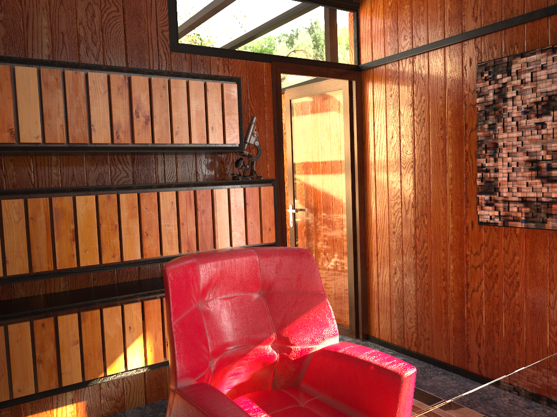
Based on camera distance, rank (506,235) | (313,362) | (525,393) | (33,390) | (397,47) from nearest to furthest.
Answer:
(525,393), (313,362), (33,390), (506,235), (397,47)

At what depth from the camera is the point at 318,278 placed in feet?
5.59

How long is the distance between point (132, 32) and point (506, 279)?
7.78 feet

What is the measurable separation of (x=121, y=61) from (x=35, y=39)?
40 centimetres

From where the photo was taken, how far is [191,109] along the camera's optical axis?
2376 millimetres

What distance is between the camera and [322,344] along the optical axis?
167 cm

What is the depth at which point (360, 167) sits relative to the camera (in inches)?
134

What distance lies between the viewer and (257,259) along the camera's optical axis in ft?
5.71

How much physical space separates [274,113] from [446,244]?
51.7 inches

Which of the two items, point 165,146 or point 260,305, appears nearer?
point 260,305

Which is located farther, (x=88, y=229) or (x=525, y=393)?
(x=88, y=229)

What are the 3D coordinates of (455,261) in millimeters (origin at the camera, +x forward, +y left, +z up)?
(2843, -1040, -313)

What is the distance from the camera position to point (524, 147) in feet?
7.84

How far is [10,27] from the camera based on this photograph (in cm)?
222

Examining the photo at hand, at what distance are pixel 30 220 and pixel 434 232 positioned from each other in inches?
86.8

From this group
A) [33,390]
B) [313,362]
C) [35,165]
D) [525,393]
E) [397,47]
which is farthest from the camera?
[397,47]

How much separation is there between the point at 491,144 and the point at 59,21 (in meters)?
2.26

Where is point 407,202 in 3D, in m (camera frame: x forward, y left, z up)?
(3.12, -0.83, 0.04)

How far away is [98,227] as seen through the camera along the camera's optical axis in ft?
7.16

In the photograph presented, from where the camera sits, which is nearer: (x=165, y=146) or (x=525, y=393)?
(x=525, y=393)

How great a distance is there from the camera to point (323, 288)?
5.58ft

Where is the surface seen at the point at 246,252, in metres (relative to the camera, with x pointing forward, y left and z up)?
(1.74, 0.12, -0.16)

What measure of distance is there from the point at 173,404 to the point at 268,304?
50cm
